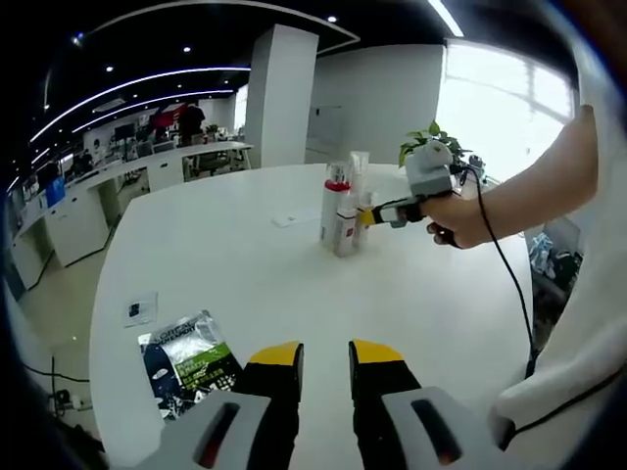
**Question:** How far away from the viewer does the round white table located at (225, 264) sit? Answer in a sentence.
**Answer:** It's about 33.1 centimetres away.

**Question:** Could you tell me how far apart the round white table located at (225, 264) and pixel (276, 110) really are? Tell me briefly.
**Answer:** roughly 258.7 centimetres

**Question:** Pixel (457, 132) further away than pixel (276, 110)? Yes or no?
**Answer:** No.

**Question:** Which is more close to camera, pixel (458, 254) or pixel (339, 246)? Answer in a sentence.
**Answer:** Pixel (339, 246) sits closer.

